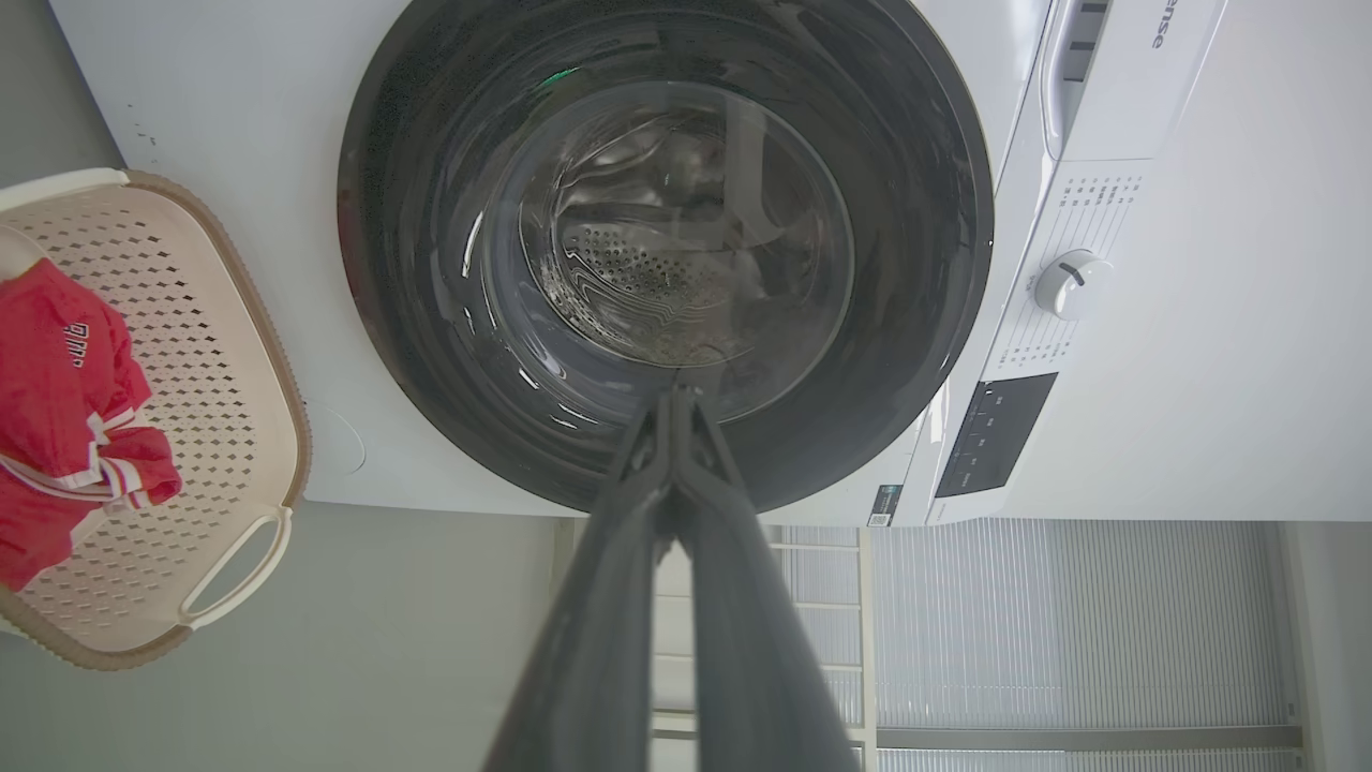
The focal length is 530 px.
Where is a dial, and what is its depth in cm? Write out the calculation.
Location: (1074, 280)
Edge pixels: (1055, 314), (1089, 252)
Span in the image = sqrt((1089 - 1055)**2 + (314 - 252)**2) = 71 px
True span ~ 5.6 cm
Depth = focal length * true span / span in the image = 530 * 5.6 / 71 = 41.8 cm
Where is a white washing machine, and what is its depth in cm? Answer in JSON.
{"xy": [569, 202], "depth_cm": 46.8}
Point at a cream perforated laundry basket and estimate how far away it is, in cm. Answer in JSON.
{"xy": [125, 232], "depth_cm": 37.1}
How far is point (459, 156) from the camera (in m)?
0.39
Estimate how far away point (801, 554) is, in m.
1.97
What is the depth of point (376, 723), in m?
0.82
